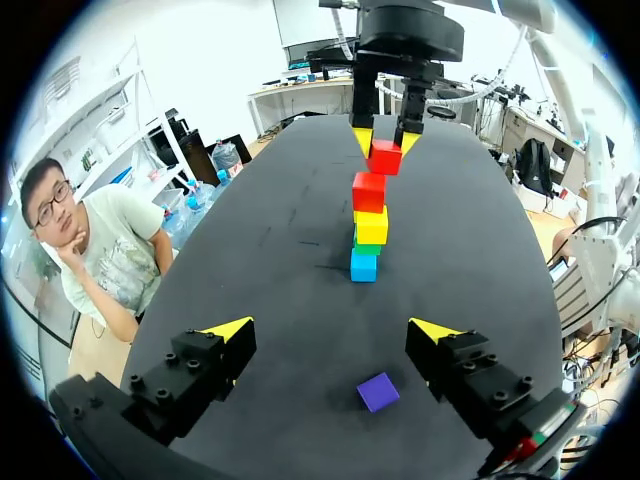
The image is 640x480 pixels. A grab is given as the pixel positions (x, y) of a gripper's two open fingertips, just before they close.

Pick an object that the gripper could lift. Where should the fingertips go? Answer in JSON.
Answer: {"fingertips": [[353, 404], [399, 379]]}

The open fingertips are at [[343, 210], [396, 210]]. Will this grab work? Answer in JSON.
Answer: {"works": true}

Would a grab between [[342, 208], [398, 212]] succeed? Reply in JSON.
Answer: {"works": true}

